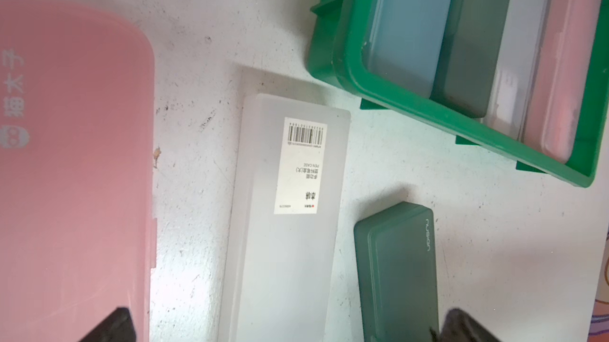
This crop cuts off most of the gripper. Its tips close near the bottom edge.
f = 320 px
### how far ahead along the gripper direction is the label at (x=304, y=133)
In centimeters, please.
around 11.6 centimetres

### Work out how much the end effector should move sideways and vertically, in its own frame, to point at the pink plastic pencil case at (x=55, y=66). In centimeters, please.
left: 10.1 centimetres / up: 5.5 centimetres

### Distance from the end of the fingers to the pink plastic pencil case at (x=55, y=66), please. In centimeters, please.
around 13.8 centimetres

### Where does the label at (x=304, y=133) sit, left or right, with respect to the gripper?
right

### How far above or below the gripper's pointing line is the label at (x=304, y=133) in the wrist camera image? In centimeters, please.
up: 0.7 centimetres

